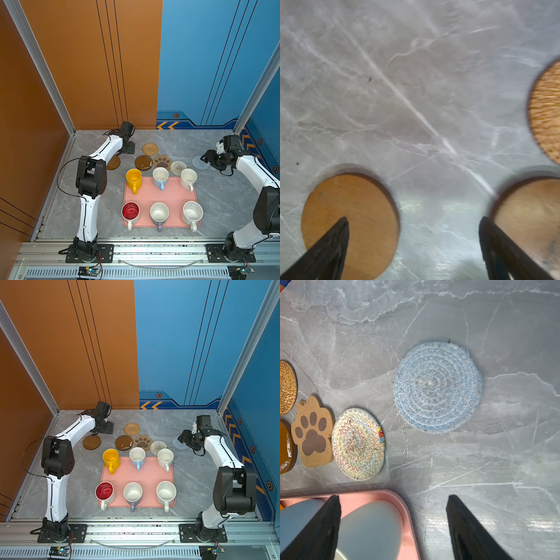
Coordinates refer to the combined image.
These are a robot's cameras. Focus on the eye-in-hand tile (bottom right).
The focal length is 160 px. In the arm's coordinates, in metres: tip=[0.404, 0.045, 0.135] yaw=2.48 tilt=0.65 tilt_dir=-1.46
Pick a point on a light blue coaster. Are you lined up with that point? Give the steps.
Light blue coaster: at (438, 386)
Spot straight below the gripper: (440, 452)
Offset right in the picture ~ -0.001 m
Offset up in the picture ~ 0.075 m
Picture right, in the arm's axes = (cos(yaw), sin(yaw)) = (cos(2.48), sin(2.48)) = (-0.789, 0.614)
Picture up, in the arm's axes = (-sin(yaw), cos(yaw)) = (-0.614, -0.789)
Move = offset right * picture right + offset up * picture up = -0.001 * (-0.789, 0.614) + 0.075 * (-0.614, -0.789) = (-0.045, -0.060) m
New position = tip + move = (0.404, 0.045) + (-0.045, -0.060) = (0.359, -0.015) m
Distance to move = sqrt((-0.045)**2 + (-0.060)**2) = 0.075 m
Lined up (within 0.02 m)? 0.075 >= 0.02, so no
